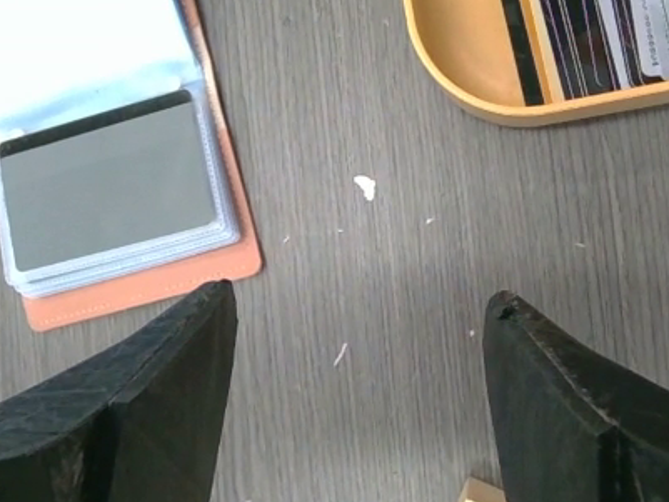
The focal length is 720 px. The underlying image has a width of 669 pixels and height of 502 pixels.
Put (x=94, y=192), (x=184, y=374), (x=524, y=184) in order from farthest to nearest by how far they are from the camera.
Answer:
1. (x=94, y=192)
2. (x=524, y=184)
3. (x=184, y=374)

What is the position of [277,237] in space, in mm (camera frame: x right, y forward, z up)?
(-22, 284, 5)

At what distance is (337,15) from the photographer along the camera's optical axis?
276 mm

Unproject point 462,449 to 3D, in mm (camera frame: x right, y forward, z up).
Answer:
(49, 272, -74)

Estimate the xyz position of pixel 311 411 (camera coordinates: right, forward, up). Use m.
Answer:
(-0.009, 0.284, -0.062)

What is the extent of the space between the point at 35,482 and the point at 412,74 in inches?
9.06

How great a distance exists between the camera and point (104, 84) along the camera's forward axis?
0.941 feet

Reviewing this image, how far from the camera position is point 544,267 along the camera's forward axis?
26.3 centimetres

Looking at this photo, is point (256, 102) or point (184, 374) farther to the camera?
point (256, 102)

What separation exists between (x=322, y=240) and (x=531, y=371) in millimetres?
179

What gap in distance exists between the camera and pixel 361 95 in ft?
0.90

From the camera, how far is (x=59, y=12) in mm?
282

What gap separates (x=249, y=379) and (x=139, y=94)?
12.0cm

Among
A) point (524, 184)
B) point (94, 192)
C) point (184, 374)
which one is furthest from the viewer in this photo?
point (94, 192)

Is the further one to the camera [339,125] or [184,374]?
[339,125]

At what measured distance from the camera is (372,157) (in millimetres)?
275

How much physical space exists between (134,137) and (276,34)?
0.07 m

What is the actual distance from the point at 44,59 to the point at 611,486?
27.7cm

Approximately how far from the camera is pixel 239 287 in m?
0.29

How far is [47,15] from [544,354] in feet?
0.83

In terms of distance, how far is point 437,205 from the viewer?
0.27m

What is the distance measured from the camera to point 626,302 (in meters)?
0.26
